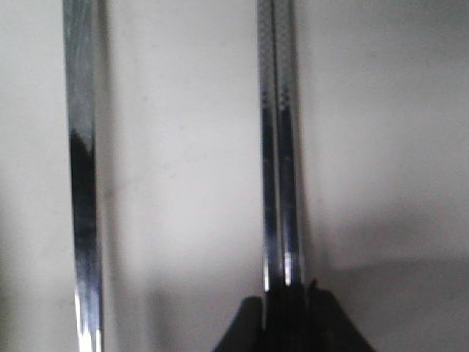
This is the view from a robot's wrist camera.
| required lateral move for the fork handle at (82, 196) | Left |
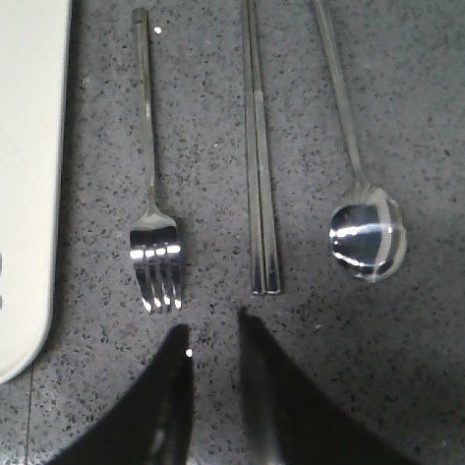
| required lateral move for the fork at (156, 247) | Left |
